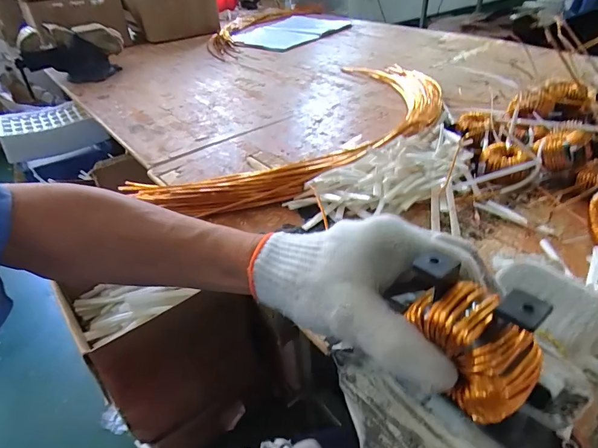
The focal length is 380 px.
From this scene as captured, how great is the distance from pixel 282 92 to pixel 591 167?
71.1 centimetres

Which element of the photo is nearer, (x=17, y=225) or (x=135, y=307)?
(x=17, y=225)

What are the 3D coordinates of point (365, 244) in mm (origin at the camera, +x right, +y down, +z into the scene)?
(42, 13, 243)

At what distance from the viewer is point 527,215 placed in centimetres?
54.4

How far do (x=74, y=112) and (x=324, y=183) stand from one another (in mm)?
1805

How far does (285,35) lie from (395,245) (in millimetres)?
1455

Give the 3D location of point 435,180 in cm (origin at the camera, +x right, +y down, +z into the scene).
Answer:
(20.6, -6.5, 57.8)

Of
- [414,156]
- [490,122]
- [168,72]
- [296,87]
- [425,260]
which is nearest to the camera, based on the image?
[425,260]

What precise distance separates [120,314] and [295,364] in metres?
0.49

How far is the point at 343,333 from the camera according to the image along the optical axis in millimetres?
225

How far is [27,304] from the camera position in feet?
4.98

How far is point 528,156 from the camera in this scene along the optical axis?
0.59 m

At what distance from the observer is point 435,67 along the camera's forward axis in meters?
1.12

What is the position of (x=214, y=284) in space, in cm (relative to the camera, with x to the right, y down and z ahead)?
(-6.5, 4.7, 29.7)

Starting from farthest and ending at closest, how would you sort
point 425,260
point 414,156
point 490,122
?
point 490,122 > point 414,156 > point 425,260

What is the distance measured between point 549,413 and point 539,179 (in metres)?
0.47

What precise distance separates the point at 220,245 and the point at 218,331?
0.89 m

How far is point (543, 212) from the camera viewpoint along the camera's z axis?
0.54 meters

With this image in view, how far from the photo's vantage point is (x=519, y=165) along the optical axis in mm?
571

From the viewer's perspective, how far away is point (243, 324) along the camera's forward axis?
109.7 cm

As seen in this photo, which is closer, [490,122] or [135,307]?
[490,122]

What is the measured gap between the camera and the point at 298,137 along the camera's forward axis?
2.646 ft

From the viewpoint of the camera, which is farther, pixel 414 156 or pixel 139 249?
pixel 414 156
